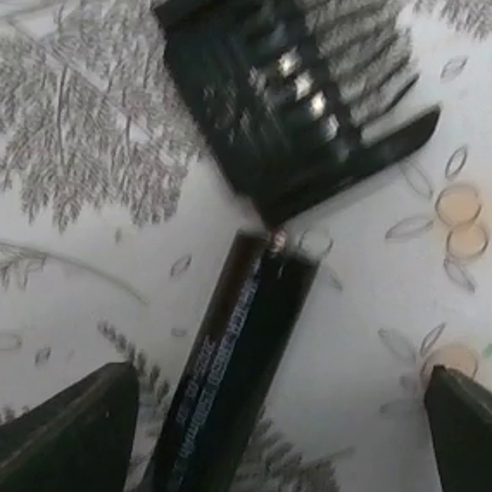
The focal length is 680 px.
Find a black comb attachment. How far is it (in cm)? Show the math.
Position in the image: (289, 59)
Opposite edges: (198, 124), (398, 16)
Apparent span = √((398 - 198)² + (124 - 16)²) = 227 px
Actual span ≈ 4.7 cm
Depth = focal length × actual span / apparent span = 680 × 4.7 / 227 = 14.1 cm
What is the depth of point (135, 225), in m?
0.145
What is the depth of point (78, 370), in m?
0.151
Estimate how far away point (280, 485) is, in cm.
15.6
